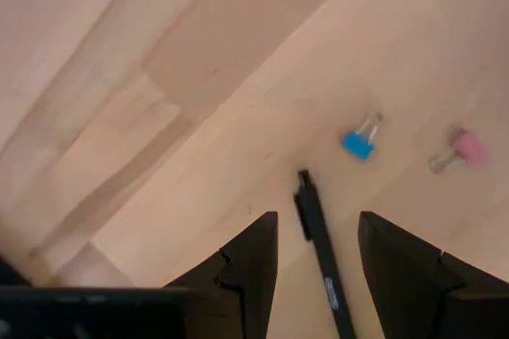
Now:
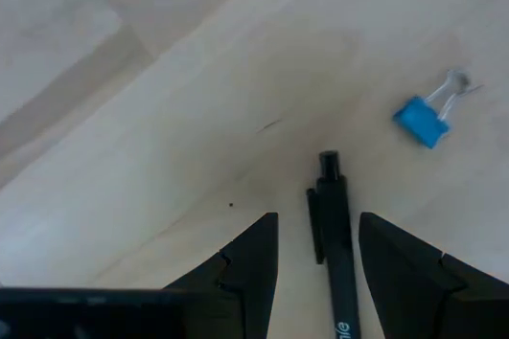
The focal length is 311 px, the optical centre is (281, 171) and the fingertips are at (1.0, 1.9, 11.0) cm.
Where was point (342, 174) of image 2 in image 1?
[313, 183]
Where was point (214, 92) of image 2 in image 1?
[233, 140]
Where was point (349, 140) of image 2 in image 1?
[315, 161]
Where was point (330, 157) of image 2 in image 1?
[304, 173]
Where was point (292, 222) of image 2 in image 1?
[287, 215]
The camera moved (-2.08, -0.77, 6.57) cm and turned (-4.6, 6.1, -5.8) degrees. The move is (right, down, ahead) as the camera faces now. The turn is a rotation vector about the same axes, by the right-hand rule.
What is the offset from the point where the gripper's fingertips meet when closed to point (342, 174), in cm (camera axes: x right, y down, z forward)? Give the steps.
Match in image 1: (313, 183)
Lens distortion: small
Corrected for the turn = (313, 183) rotated by (4.6, -6.1, 5.8) degrees = (280, 160)
Disparity in x = 280 − 342 = -62 px
Pixels from centre = 280 − 281 = -1 px
Depth = (focal length × move right − pixels from centre × move ahead) / disparity = (311 × (-2.08) − (-1) × 6.57) / (-62) = (-646.88 − (-6.57)) / (-62) = -640.31 / (-62) = 10.3 cm
Right of the camera = (x − centre x) × depth / focal length = (342 − 281) × 10.3 / 311 = 2.0 cm
Down from the camera = (y − centre y) × depth / focal length = (174 − 171) × 10.3 / 311 = 0.1 cm
From the fingertips = (right, down, depth) − fingertips = (2.0, 0.1, 10.3) − (1.0, 1.9, 11.0) = (1.0, -1.8, -0.7) cm
Would closing now pinch that exact spot? no
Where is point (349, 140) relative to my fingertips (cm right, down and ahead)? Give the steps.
Match in image 1: (315, 161)
Lens distortion: small
Corrected for the turn = (315, 161) rotated by (4.6, -6.1, 5.8) degrees = (284, 138)
Disparity in x = 284 − 349 = -65 px
Pixels from centre = 284 − 281 = 3 px
Depth = (focal length × move right − pixels from centre × move ahead) / disparity = (311 × (-2.08) − 3 × 6.57) / (-65) = (-646.88 − 19.71) / (-65) = -666.59 / (-65) = 10.3 cm
Right of the camera = (x − centre x) × depth / focal length = (349 − 281) × 10.3 / 311 = 2.3 cm
Down from the camera = (y − centre y) × depth / focal length = (140 − 171) × 10.3 / 311 = -1.0 cm
From the fingertips = (right, down, depth) − fingertips = (2.3, -1.0, 10.3) − (1.0, 1.9, 11.0) = (1.3, -2.9, -0.7) cm
Would closing now pinch that exact spot? no
